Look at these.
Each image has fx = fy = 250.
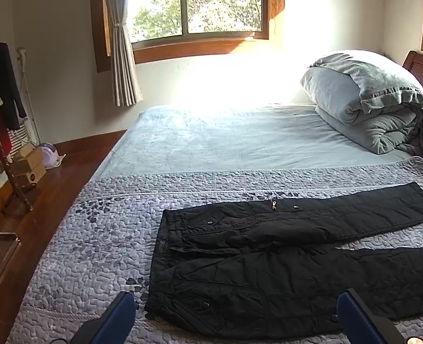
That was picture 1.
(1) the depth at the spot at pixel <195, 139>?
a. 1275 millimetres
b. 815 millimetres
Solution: a
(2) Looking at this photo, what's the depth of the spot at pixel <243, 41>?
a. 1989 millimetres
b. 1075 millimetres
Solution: a
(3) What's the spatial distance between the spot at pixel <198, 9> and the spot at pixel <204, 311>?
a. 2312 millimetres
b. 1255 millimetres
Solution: a
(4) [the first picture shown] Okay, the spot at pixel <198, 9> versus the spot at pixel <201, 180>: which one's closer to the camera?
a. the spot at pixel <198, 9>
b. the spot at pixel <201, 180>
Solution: b
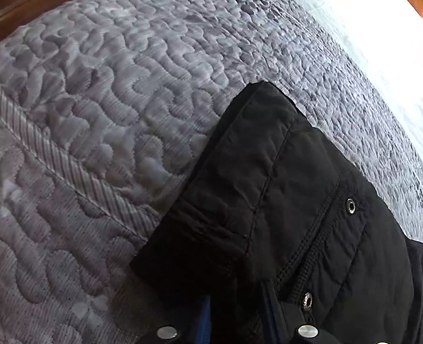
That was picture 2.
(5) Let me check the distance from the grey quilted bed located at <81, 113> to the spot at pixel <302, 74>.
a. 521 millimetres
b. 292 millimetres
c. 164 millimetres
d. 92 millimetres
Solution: b
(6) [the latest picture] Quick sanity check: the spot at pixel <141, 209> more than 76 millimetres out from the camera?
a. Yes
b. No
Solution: a
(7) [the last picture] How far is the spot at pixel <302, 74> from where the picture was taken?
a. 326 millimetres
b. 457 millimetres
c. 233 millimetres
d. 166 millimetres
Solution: a
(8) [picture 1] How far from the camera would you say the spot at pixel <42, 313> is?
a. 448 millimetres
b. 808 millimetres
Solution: a
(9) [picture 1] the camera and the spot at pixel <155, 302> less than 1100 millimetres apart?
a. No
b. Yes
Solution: b
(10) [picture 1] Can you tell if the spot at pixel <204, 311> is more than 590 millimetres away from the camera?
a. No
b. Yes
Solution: a
